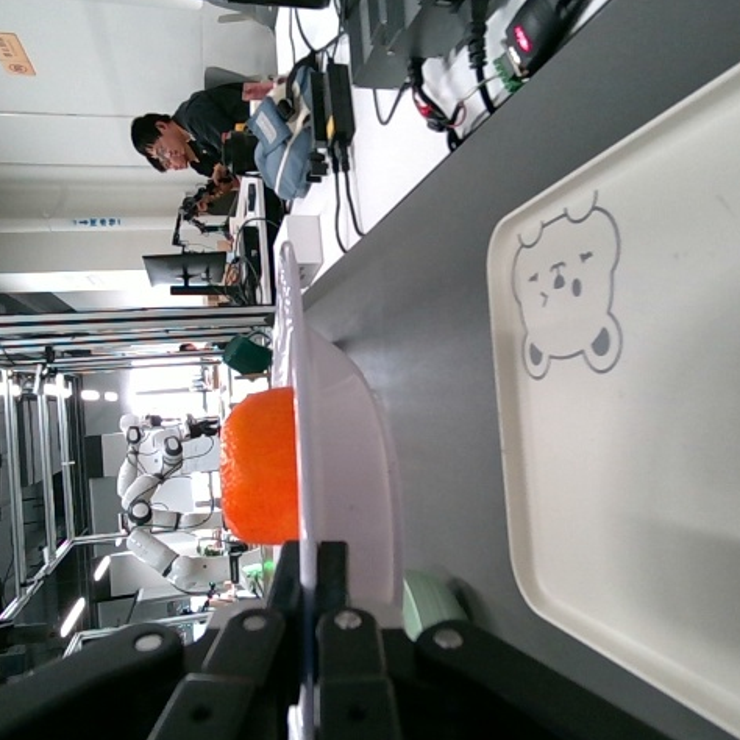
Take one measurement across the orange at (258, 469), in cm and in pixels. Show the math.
Physical span ≈ 5.5 cm
Endpoints: (255, 393), (261, 544)
Span in the image = √((261 − 255)² + (544 − 393)²) = 151 px
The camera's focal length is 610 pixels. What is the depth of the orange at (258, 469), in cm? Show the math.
Distance = focal length × physical span ÷ span in the image = 610 × 5.5 ÷ 151 = 22.2 cm
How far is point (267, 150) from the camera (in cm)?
113.6
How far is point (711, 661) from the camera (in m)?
0.27
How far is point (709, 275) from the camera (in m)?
0.26
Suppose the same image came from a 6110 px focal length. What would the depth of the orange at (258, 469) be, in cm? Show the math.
Distance = focal length × physical span ÷ span in the image = 6110 × 5.5 ÷ 151 = 222.5 cm
